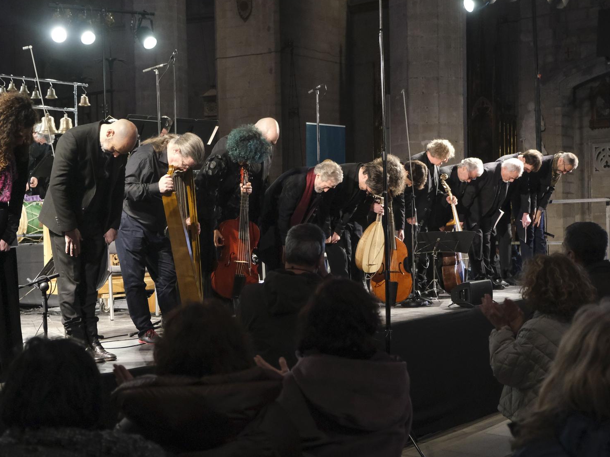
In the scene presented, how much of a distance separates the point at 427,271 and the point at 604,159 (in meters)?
10.9

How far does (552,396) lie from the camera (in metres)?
1.84

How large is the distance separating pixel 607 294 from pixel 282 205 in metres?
2.95

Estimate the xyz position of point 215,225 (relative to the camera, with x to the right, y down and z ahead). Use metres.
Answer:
(-0.66, -0.02, 6.23)

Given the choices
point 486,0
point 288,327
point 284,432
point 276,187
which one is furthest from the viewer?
point 486,0

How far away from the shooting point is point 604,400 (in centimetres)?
175

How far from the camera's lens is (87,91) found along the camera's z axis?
20.2 meters

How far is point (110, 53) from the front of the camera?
669 inches

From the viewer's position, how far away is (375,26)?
17.9m

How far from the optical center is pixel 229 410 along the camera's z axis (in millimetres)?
2258

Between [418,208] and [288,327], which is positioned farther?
[418,208]

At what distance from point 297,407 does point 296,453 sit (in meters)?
0.26

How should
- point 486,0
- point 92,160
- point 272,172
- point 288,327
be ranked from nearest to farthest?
point 288,327 < point 92,160 < point 486,0 < point 272,172

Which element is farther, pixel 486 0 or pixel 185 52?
pixel 185 52

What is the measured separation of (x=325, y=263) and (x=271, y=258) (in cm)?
51

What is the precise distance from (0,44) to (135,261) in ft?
55.9

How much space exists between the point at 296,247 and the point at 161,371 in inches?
64.6

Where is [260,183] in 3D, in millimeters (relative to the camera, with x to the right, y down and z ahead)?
(-338, -341, 6445)

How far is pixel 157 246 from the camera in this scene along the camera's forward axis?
6.02 meters

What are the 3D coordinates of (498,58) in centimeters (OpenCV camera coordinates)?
(408, -359, 1814)

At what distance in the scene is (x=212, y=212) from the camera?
6.25m

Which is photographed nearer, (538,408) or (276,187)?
(538,408)

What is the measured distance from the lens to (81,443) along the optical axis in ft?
5.96
